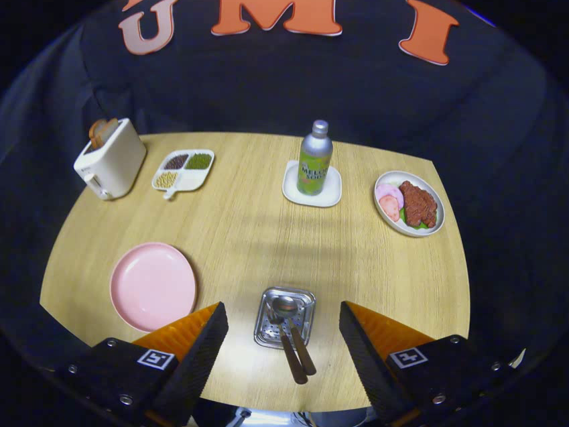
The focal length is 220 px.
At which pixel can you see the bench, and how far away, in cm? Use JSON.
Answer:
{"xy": [252, 238], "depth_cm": 44.0}

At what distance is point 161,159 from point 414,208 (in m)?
0.715

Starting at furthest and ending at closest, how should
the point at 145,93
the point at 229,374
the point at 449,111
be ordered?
the point at 145,93 → the point at 449,111 → the point at 229,374

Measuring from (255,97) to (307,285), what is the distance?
606mm

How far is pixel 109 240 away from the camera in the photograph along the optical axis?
413 mm

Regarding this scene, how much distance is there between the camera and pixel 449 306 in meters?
0.338

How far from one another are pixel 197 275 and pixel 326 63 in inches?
26.18

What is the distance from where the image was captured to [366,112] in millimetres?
574

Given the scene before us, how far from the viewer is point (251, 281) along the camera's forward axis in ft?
1.271

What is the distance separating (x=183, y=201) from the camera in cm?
48.8

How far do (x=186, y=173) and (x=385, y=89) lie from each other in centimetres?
61.8

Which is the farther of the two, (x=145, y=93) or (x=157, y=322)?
(x=145, y=93)

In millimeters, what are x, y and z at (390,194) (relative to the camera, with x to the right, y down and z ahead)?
(258, -56, 492)

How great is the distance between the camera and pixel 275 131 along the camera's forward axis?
692 millimetres

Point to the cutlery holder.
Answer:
(284, 317)

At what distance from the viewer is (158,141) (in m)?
0.635

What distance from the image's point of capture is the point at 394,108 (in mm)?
541

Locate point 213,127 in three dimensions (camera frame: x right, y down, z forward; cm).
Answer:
(-25.0, -35.3, 69.6)

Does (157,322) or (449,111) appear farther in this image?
(449,111)
